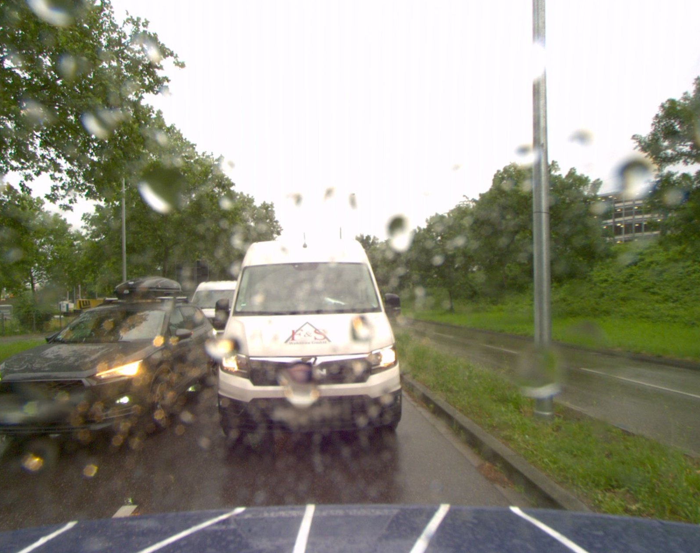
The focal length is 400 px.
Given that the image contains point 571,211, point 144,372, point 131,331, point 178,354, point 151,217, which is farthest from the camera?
point 571,211

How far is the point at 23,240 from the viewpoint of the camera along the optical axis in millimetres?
12513

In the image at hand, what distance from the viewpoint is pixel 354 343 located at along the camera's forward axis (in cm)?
413

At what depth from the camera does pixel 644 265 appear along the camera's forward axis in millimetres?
29579

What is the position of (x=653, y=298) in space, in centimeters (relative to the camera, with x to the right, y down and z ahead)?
(1645, 135, 2377)

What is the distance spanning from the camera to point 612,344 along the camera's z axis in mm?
14639

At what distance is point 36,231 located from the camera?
39.5 ft

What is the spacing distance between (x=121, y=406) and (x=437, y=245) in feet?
118

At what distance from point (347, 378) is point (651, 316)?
854 inches

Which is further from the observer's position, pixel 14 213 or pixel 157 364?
pixel 14 213

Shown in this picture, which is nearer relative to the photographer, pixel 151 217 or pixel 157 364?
pixel 157 364

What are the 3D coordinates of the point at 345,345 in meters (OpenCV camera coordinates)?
(-0.08, 0.73, 4.08)

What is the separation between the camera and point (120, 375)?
4.06m

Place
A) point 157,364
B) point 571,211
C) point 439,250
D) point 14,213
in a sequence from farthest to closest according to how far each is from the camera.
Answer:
point 439,250
point 571,211
point 14,213
point 157,364

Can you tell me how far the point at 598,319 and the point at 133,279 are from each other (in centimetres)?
4439

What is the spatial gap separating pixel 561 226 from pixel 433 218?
675 inches

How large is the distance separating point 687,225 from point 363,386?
532 inches

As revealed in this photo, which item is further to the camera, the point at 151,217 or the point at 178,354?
the point at 151,217

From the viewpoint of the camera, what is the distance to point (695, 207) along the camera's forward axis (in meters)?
13.1

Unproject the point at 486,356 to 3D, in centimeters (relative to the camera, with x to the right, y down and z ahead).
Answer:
(421, 258, 1294)

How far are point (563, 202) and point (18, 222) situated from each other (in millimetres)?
25669

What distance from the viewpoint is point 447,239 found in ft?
130

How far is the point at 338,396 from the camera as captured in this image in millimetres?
3729
